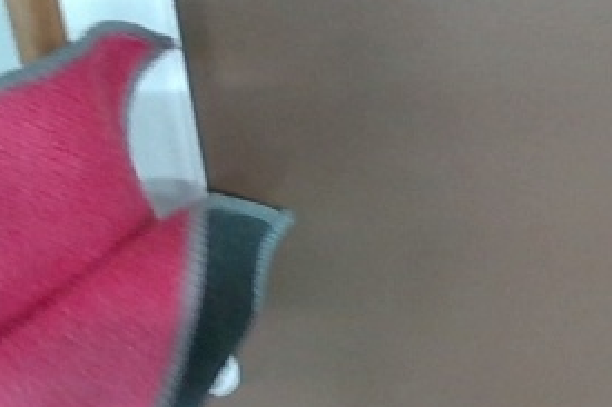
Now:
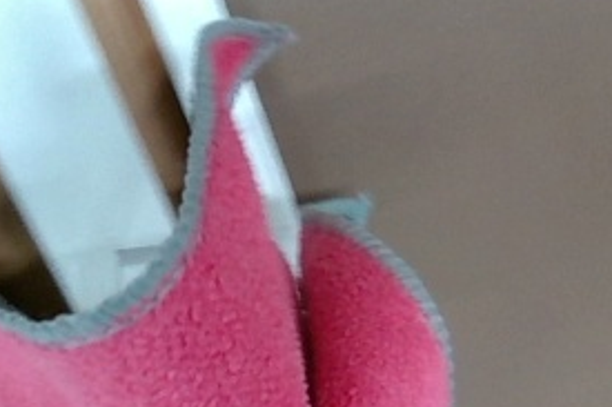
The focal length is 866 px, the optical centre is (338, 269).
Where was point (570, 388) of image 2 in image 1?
[435, 398]
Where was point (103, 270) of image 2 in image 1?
hidden
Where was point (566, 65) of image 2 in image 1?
[480, 101]
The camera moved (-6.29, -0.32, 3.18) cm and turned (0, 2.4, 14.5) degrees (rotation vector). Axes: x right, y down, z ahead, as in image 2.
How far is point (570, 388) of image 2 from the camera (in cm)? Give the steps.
In image 1: (435, 398)
Lens distortion: small
Corrected for the turn = (435, 398) rotated by (0, -2.4, -14.5) degrees = (428, 374)
Disparity in x = 428 − 570 = -142 px
Pixels from centre = 428 − 338 = 90 px
Depth = (focal length × move right − pixels from centre × move ahead) / disparity = (866 × (-6.29) − 90 × 3.18) / (-142) = (-5447.14 − 286.2) / (-142) = -5733.34 / (-142) = 40.4 cm
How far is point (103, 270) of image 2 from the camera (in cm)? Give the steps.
In image 1: hidden, so can't triangulate
Estimated depth ≈ 31.3 cm
